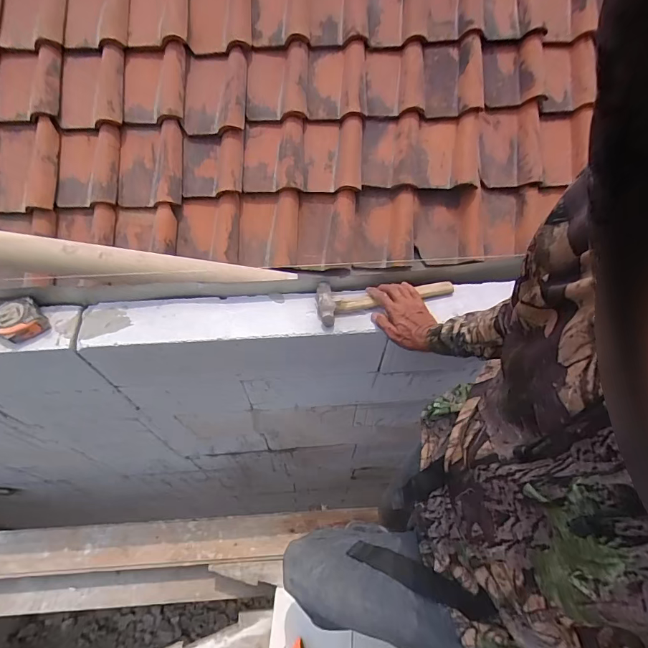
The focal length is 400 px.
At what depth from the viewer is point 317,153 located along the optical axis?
1.24 metres

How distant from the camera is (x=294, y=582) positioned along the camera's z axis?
2.259ft

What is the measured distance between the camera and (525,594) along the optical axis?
29.5cm

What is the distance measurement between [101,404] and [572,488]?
40.73 inches

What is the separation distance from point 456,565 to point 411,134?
1.11m

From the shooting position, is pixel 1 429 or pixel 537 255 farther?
pixel 1 429

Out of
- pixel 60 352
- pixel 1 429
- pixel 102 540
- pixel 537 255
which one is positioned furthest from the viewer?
pixel 102 540

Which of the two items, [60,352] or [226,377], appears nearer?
[60,352]

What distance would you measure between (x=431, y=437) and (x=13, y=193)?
1.28 metres

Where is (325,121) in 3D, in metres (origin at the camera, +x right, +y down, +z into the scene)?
(0.005, -0.614, 1.216)

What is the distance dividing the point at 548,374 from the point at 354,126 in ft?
3.83

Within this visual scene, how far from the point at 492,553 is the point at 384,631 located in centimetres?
34.1

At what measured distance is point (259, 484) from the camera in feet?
6.72

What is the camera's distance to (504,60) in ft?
3.71

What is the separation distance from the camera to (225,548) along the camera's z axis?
1292mm

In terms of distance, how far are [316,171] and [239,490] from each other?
5.372 ft

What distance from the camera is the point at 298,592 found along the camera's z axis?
0.68m

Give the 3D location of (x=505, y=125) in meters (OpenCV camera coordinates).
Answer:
(0.532, -0.583, 1.174)

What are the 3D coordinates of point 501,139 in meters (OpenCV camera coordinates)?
(0.525, -0.546, 1.185)

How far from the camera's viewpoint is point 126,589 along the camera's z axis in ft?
4.43

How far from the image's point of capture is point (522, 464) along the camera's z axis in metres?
0.30

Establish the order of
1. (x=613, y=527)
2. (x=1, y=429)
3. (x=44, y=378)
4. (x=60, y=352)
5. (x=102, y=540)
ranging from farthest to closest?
(x=102, y=540) → (x=1, y=429) → (x=44, y=378) → (x=60, y=352) → (x=613, y=527)

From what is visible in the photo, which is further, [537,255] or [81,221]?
[81,221]
